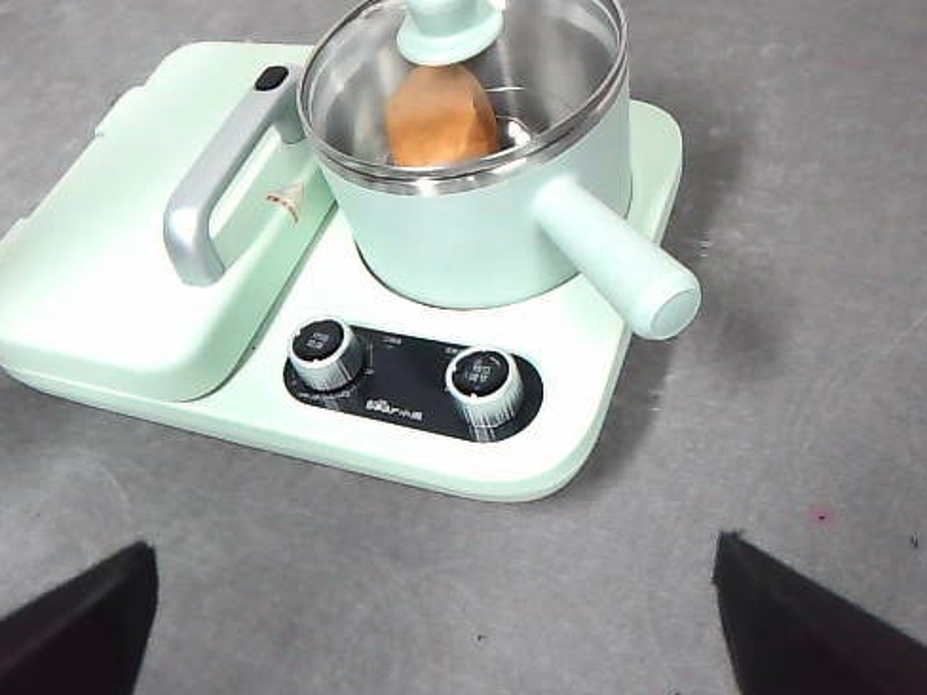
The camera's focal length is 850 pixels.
- fingertip approach offset of the potato near (x=439, y=120): 12 inches
